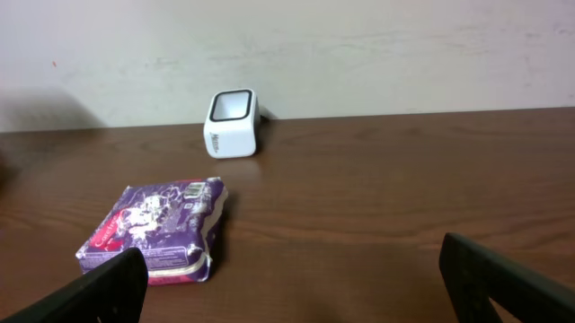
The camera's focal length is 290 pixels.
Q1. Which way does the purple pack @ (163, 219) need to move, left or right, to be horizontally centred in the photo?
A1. Right.

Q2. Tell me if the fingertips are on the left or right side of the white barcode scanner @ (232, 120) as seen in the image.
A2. Right.

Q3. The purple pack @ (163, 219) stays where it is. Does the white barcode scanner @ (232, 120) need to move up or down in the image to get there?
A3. Down.

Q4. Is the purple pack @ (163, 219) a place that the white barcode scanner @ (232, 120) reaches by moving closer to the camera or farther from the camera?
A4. Closer.

